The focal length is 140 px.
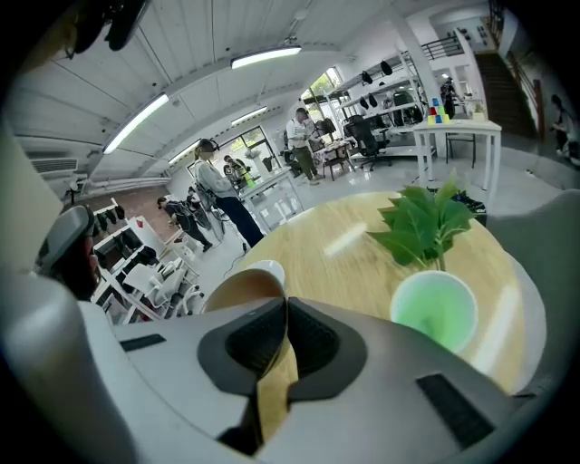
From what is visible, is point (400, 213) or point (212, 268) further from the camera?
point (212, 268)

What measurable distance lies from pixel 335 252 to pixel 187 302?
237.8 centimetres

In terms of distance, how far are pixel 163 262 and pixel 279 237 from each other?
2727 millimetres

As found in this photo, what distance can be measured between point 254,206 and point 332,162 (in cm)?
221.5

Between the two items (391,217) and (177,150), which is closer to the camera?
(391,217)

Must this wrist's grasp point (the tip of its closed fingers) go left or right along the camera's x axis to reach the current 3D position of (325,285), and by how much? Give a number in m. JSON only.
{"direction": "right", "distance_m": 0.073}

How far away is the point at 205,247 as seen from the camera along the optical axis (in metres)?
3.022

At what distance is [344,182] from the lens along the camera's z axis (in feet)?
8.017

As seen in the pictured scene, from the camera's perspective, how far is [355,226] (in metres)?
0.303

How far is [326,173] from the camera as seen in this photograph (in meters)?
3.373

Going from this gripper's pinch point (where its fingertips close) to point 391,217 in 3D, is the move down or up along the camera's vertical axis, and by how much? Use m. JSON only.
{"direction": "up", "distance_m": 0.075}

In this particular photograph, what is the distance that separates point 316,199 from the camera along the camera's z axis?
2.399 m

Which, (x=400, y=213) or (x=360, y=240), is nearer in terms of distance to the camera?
(x=400, y=213)

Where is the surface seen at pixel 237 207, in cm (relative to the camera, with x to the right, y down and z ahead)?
(-58.6, -26.1, 152.5)

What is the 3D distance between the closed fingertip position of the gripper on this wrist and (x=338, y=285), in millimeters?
147

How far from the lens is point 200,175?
1254 millimetres

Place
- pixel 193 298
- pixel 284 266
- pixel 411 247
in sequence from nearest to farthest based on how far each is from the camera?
1. pixel 411 247
2. pixel 284 266
3. pixel 193 298

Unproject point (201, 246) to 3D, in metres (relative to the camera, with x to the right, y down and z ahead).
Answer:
(-2.457, 0.444, 3.491)

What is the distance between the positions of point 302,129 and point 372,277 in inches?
125.09

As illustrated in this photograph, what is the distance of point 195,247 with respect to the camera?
11.490 ft

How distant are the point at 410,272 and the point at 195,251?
423.6cm

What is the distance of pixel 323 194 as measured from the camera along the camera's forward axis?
244.6cm

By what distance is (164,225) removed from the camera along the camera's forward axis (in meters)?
3.322

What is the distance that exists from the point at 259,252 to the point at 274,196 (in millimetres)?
1209

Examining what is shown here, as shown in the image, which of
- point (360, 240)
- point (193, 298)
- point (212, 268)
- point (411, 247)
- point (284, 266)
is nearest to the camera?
point (411, 247)

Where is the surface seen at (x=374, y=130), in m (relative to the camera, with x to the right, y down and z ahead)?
(1.693, -1.967, 2.051)

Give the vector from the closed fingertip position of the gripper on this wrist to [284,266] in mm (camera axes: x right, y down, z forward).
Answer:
(-3, 32, 206)
